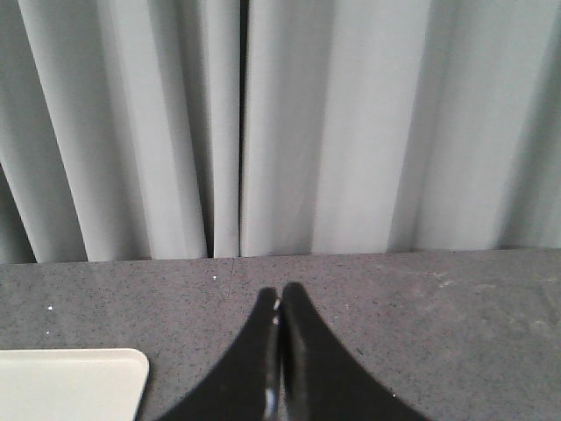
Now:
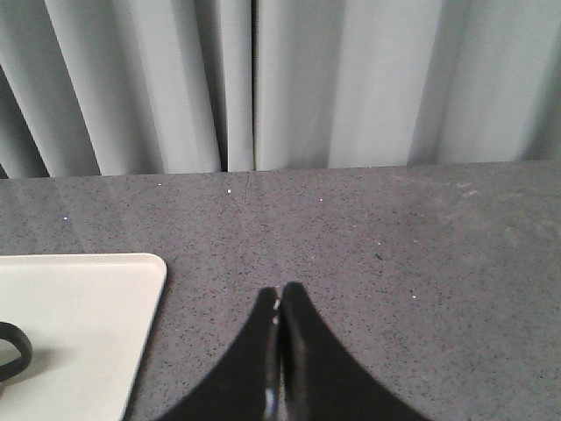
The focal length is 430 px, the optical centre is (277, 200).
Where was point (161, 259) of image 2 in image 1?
[143, 354]
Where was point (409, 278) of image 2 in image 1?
[390, 375]
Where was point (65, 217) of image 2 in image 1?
[49, 307]
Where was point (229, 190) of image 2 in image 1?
[214, 278]
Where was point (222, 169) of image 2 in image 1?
[208, 256]
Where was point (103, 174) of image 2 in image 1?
[90, 260]
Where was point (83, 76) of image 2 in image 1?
[78, 171]
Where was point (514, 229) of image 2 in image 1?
[489, 322]
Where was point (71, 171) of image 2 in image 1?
[58, 257]
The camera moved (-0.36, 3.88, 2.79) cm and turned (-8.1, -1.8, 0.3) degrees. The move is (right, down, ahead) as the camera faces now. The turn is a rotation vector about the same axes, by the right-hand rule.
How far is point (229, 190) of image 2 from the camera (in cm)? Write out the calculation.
Match in image 1: (214, 278)
Lens distortion: small
Corrected for the turn = (214, 278) rotated by (8.1, 1.8, -0.3) degrees = (229, 216)
Parallax in y = 216 − 190 = 26 px
Pixels from centre = 216 − 200 = 16 px
Depth = (focal length × move down − pixels from centre × move ahead) / parallax = (430 × 3.88 − 16 × 2.79) / 26 = (1668.4 − 44.64) / 26 = 1623.76 / 26 = 62.5 cm
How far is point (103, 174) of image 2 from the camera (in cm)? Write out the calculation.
Match in image 1: (90, 260)
Lens distortion: small
Corrected for the turn = (90, 260) rotated by (8.1, 1.8, -0.3) degrees = (108, 199)
Parallax in y = 199 − 174 = 25 px
Pixels from centre = 199 − 200 = -1 px
Depth = (focal length × move down − pixels from centre × move ahead) / parallax = (430 × 3.88 − (-1) × 2.79) / 25 = (1668.4 − (-2.79)) / 25 = 1671.19 / 25 = 66.8 cm
